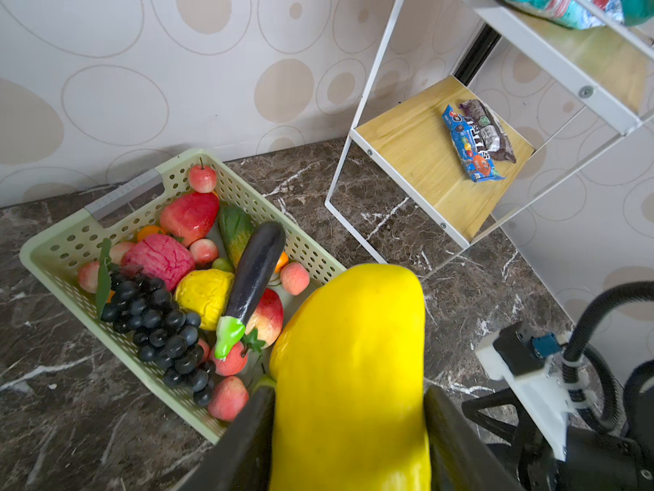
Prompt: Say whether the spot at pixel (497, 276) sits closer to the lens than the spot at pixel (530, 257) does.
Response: yes

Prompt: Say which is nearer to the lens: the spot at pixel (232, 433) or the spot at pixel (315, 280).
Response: the spot at pixel (232, 433)

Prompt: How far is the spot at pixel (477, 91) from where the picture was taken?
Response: approximately 60.9 cm

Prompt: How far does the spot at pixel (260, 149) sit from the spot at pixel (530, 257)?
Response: approximately 64.5 cm

